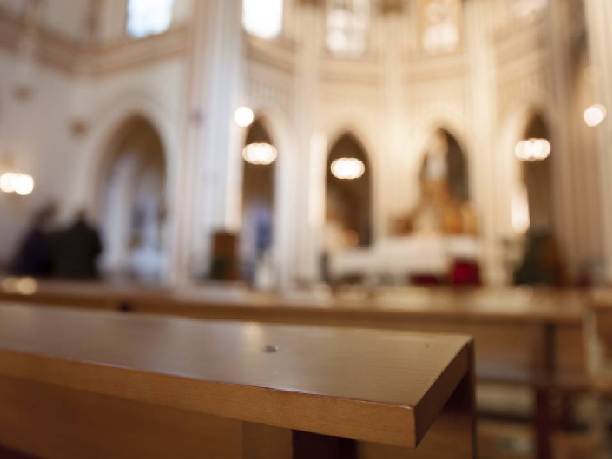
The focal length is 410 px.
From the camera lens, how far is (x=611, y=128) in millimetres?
4733

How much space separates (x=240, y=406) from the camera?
44 centimetres

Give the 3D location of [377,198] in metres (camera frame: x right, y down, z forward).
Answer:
(1.94, -0.83, 11.00)

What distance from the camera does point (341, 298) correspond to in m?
2.21

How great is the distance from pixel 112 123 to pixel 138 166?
2.64 metres

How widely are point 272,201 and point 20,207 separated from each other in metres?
7.76

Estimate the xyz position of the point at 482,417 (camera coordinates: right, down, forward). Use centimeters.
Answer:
(105, 112, 242)

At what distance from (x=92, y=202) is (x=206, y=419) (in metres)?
10.2

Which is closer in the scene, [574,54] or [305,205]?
[574,54]

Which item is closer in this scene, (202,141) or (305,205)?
(202,141)

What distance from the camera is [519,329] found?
2.04 meters

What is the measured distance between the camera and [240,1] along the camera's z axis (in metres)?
6.82

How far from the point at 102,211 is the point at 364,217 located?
9106mm

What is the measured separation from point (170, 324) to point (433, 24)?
12.3 m

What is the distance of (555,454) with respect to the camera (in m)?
1.96

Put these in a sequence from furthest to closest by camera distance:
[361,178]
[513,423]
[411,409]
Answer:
1. [361,178]
2. [513,423]
3. [411,409]

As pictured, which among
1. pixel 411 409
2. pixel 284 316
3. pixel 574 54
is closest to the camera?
pixel 411 409

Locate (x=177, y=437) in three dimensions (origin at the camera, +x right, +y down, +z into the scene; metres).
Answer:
(-0.22, 0.36, 0.71)

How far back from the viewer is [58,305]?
2418mm

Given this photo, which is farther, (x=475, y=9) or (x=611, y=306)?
(x=475, y=9)

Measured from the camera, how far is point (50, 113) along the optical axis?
29.9 ft

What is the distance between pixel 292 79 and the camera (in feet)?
35.1

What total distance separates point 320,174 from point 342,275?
335 centimetres
